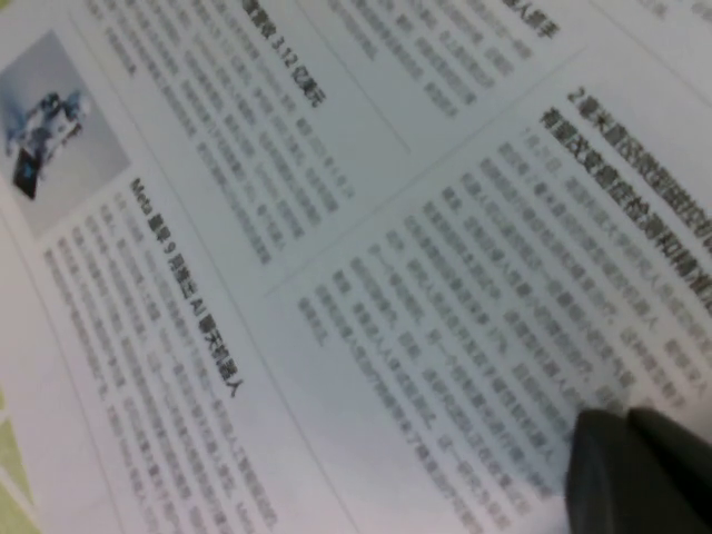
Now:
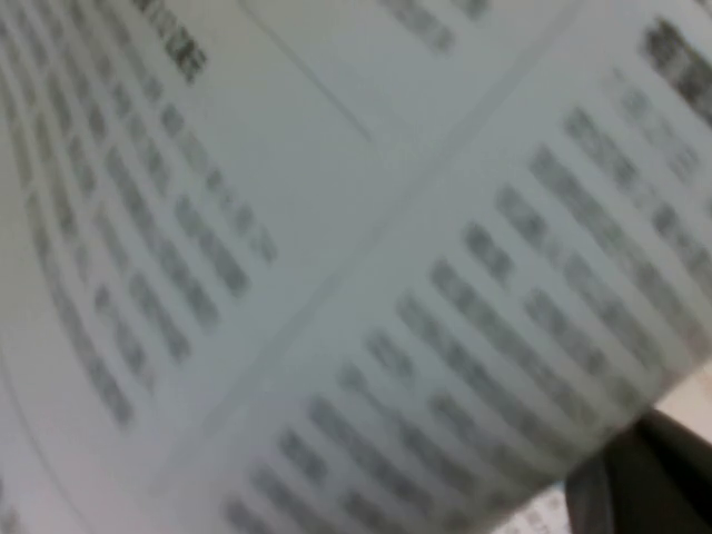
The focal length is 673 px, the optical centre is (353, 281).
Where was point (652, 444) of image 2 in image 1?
on the gripper
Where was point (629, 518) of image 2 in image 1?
on the gripper
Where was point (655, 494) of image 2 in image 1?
on the gripper
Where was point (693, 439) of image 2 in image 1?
on the gripper
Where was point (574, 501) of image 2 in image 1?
on the gripper
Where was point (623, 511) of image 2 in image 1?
on the gripper
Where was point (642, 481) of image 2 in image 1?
on the gripper
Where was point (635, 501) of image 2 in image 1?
on the gripper
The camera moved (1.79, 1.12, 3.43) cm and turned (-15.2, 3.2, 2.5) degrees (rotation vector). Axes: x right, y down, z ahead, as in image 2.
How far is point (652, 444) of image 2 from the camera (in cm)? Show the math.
In image 1: it moves with the camera, so can't triangulate
Depth ~ 10.2 cm
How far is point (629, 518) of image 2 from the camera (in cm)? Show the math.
In image 1: it moves with the camera, so can't triangulate
Depth ~ 8.3 cm
